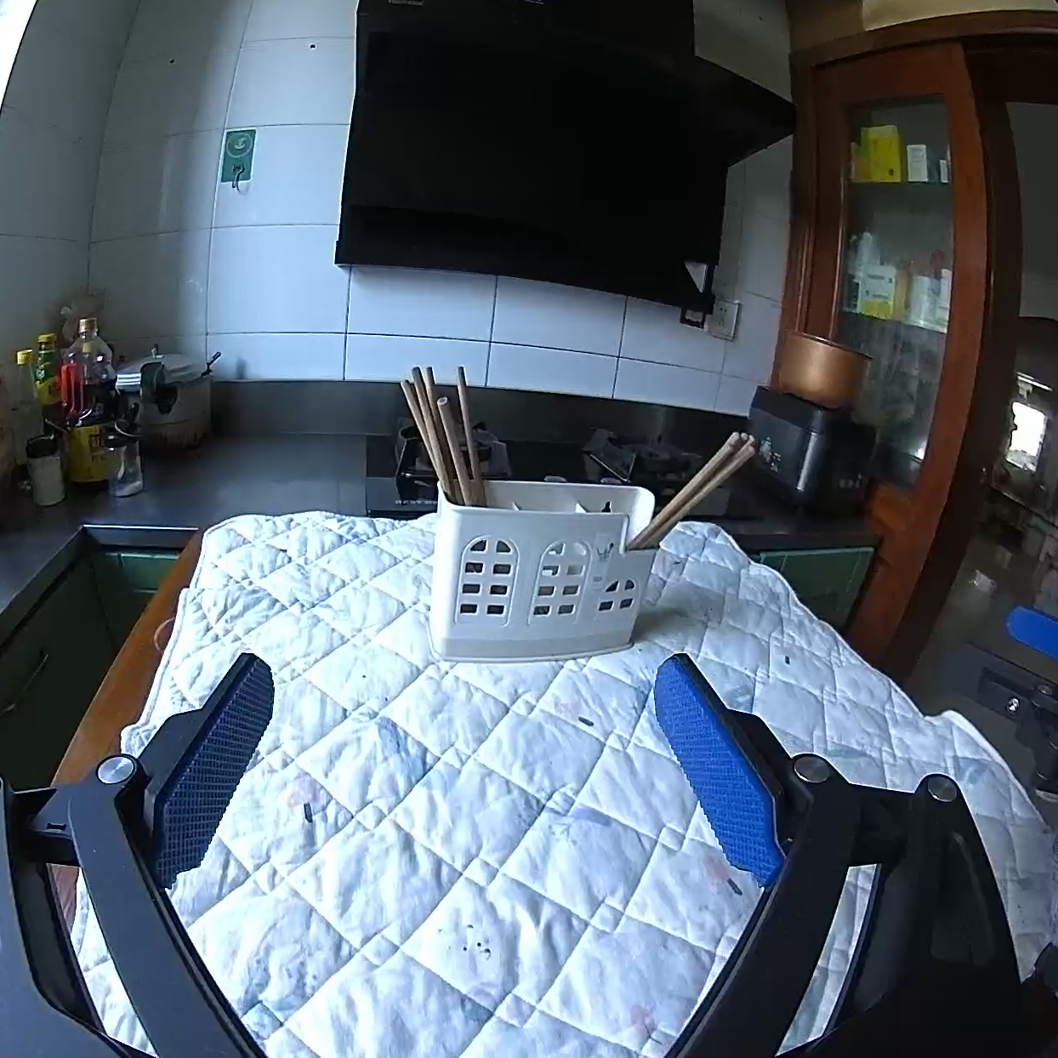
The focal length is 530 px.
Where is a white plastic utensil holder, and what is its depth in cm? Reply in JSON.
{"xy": [535, 574], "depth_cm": 41.1}
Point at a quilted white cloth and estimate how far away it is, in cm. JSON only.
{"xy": [455, 866], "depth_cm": 25.6}
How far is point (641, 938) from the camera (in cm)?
20.6
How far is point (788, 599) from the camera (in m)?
0.568
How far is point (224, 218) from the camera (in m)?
0.928
